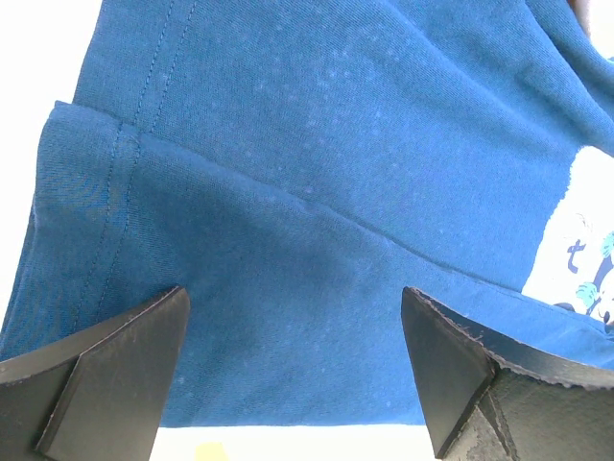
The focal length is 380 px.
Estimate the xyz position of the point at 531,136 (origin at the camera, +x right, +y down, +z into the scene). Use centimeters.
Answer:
(12.1, -5.3, 20.5)

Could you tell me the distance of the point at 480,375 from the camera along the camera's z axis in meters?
0.08

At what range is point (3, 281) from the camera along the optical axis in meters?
0.12

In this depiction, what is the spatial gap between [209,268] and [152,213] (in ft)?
0.10

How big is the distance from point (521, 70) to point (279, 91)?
12.4cm

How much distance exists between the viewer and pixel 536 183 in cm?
23.2

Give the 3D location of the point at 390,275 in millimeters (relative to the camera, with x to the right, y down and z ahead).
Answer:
(38, 21, 185)

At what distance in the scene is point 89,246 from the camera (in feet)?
0.41

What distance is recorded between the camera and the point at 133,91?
0.407 ft

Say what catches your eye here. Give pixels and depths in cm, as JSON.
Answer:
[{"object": "cloth", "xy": [336, 191], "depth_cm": 16.2}]

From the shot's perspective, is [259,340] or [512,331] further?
[512,331]

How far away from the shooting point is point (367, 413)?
206mm

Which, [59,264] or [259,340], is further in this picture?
[259,340]

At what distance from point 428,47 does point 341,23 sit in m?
0.04

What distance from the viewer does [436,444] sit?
0.359 feet

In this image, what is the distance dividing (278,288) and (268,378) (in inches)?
1.66

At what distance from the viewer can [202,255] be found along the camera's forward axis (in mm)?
141

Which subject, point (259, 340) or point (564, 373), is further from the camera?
point (259, 340)
